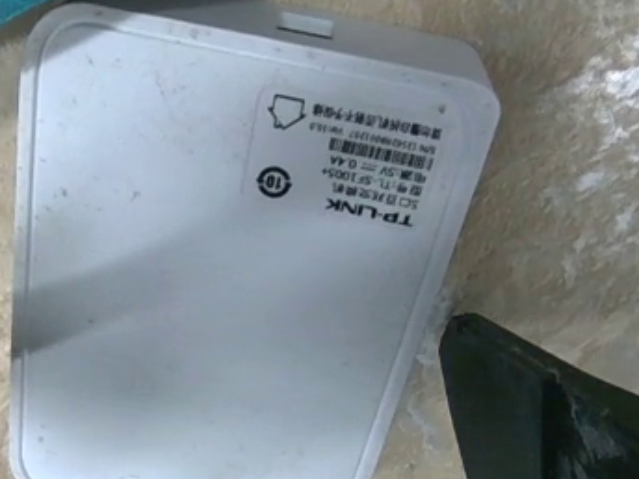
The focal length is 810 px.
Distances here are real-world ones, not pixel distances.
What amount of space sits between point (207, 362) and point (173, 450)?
0.022 metres

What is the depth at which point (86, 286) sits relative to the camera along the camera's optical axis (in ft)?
0.437

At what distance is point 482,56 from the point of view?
0.442 feet

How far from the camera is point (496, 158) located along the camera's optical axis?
5.63 inches

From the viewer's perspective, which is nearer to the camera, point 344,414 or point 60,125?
point 60,125

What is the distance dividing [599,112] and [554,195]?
1.6cm

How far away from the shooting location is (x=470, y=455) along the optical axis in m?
0.138

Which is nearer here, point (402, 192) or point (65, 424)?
point (402, 192)

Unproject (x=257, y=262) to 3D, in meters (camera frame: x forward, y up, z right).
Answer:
(0.129, -0.004, -0.010)

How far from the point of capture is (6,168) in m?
0.148

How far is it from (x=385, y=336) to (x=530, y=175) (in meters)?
0.038

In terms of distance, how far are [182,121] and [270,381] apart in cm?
4.9

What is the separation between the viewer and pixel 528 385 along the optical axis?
0.114 metres

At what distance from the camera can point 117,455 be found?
150 millimetres

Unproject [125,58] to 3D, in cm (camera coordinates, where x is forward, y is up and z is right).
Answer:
(11.4, 2.6, -2.8)

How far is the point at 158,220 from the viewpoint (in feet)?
0.415

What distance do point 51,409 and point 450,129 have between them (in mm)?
88

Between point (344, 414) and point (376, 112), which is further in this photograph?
point (344, 414)

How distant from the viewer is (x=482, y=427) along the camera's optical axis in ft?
0.433

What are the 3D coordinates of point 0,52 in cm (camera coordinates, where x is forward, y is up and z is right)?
(13.7, 3.3, -5.7)
